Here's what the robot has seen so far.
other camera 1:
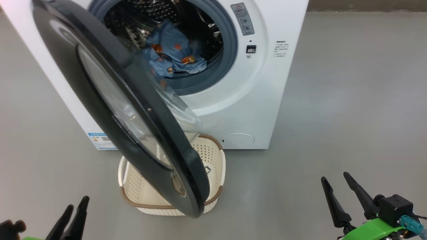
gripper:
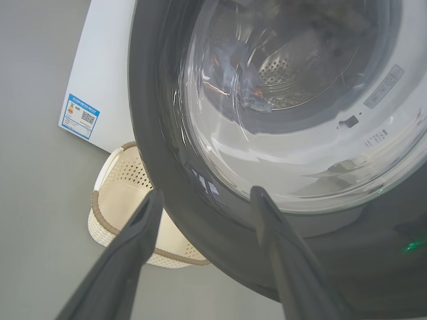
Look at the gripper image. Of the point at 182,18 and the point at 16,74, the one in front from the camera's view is the point at 182,18.
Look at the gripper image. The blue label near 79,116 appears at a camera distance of 497 millimetres.
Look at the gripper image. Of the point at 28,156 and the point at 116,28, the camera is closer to the point at 116,28.
